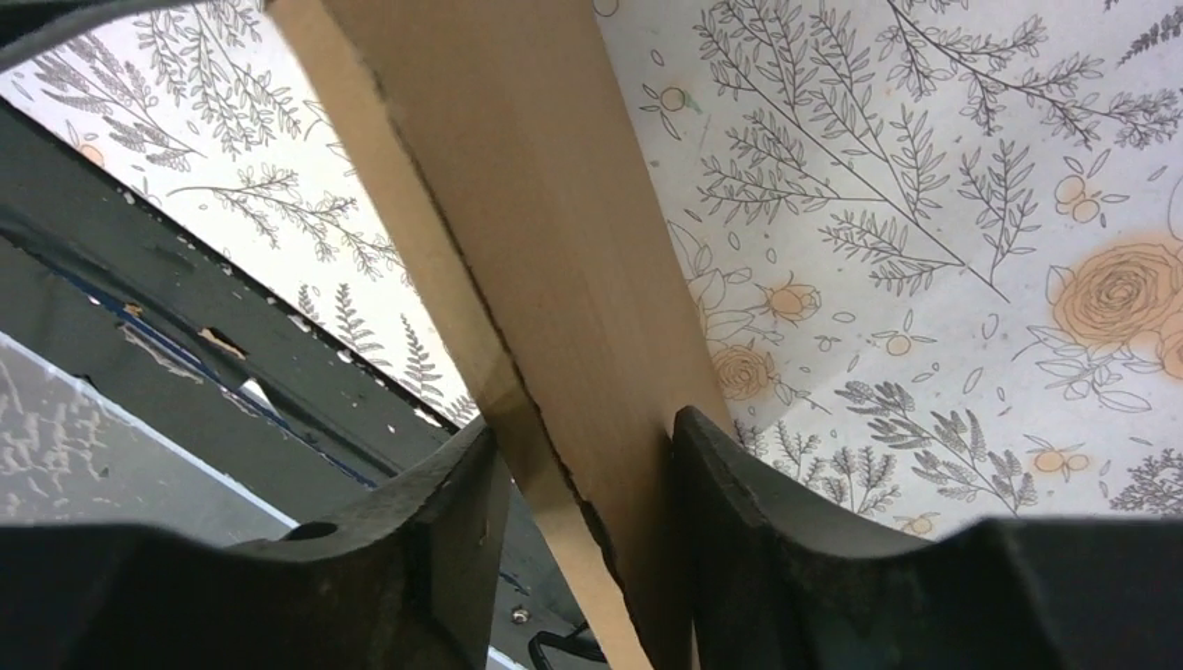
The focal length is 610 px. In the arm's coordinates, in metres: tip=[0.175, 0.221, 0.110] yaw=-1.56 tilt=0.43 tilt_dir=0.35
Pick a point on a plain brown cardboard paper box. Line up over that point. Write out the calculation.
Plain brown cardboard paper box: at (466, 84)
Spot straight below the gripper: (594, 416)
Offset right in the picture ≈ -0.015 m
Offset up in the picture ≈ 0.077 m
Picture right, in the arm's axes = (cos(yaw), sin(yaw)) = (cos(-1.56), sin(-1.56)) = (0.011, -1.000)
Picture up, in the arm's axes = (-sin(yaw), cos(yaw)) = (1.000, 0.011)
Move = offset right * picture right + offset up * picture up = -0.015 * (0.011, -1.000) + 0.077 * (1.000, 0.011) = (0.077, 0.016) m
New position = tip + move = (0.175, 0.221) + (0.077, 0.016) = (0.252, 0.237) m
Distance to move = sqrt(0.077^2 + 0.016^2) = 0.079 m
Lined up already (within 0.02 m)? 0.079 >= 0.02, so no
